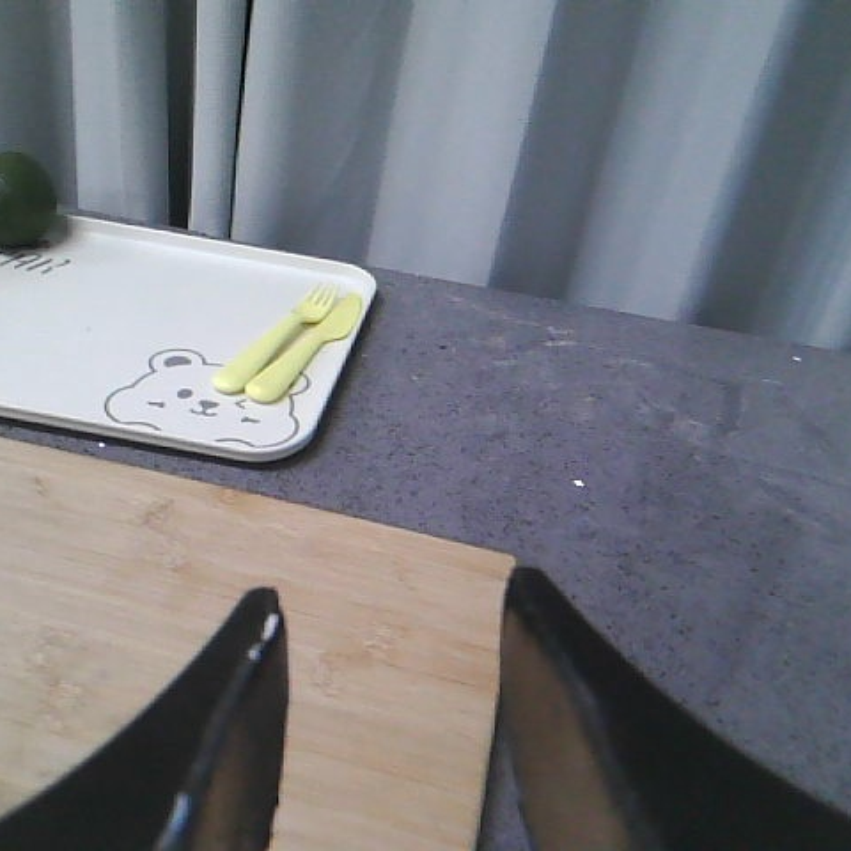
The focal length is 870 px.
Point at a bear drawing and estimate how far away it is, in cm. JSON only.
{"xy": [171, 399], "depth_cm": 52.1}
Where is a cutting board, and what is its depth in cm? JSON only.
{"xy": [6, 619], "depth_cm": 35.6}
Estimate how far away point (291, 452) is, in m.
0.48
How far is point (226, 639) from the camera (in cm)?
9.6
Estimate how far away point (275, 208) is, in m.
0.74
